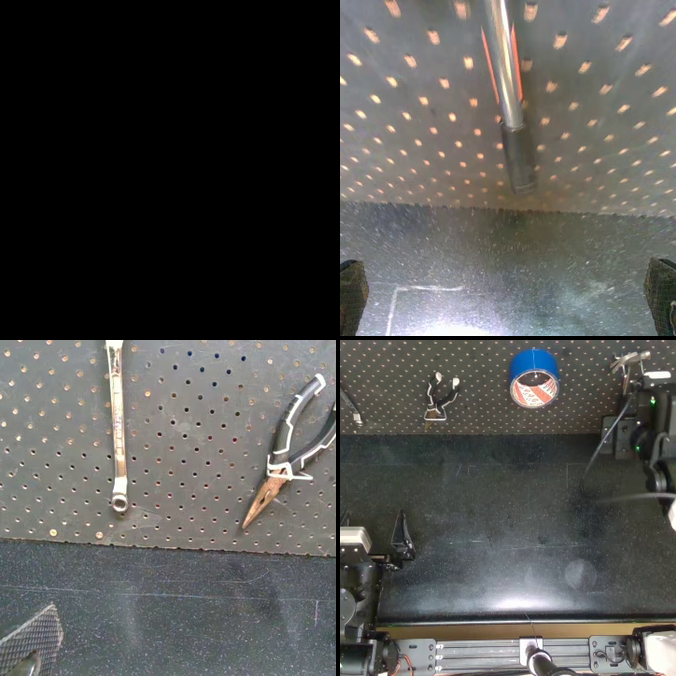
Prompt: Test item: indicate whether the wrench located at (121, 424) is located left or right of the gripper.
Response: Left.

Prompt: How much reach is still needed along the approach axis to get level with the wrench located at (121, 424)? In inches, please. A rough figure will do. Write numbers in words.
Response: Nine inches.

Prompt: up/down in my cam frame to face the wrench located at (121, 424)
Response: Up.

